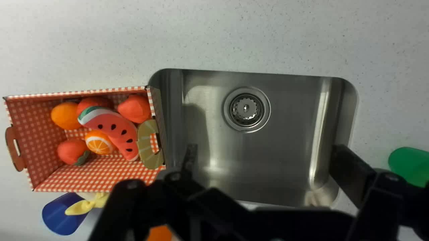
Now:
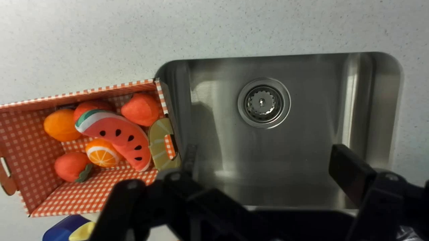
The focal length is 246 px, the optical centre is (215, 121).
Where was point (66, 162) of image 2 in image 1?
[67, 148]
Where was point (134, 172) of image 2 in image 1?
[125, 161]
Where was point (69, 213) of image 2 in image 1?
[67, 190]
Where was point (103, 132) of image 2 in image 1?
[100, 126]
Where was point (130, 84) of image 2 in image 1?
[126, 89]
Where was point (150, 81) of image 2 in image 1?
[142, 88]
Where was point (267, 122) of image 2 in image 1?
[249, 126]
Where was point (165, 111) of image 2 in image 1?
[152, 114]
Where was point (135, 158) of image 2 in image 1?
[126, 149]
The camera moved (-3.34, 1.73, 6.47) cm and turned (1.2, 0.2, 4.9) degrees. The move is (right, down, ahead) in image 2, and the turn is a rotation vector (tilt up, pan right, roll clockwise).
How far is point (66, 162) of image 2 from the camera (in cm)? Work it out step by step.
Match in image 1: (67, 148)
Lens distortion: small
With the camera's turn undone = (67, 148) rotated by (-1.2, -0.2, -4.9) degrees = (68, 166)
Shift in y = 166 - 162 = 4 px, too small to triangulate
Depth ≈ 40.2 cm
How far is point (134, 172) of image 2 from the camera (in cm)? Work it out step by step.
Match in image 1: (125, 161)
Lens distortion: small
With the camera's turn undone = (125, 161) rotated by (-1.2, -0.2, -4.9) degrees = (128, 174)
Shift in x = 128 - 134 = -6 px, too small to triangulate
Depth ≈ 42.3 cm
